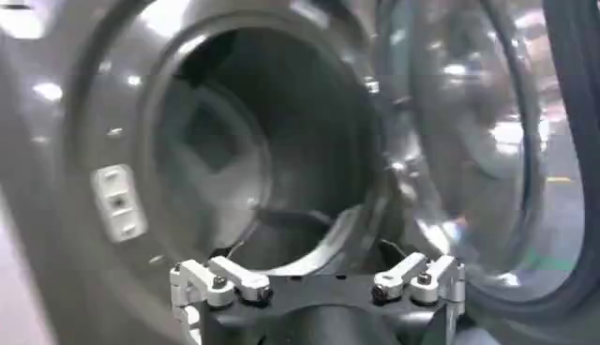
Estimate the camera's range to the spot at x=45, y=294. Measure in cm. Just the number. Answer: 31.4
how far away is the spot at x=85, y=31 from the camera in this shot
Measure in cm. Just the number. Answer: 31.7
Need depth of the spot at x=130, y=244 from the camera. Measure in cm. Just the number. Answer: 35.0
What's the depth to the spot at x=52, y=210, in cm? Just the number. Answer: 31.1
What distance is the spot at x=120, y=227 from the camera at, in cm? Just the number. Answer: 34.5
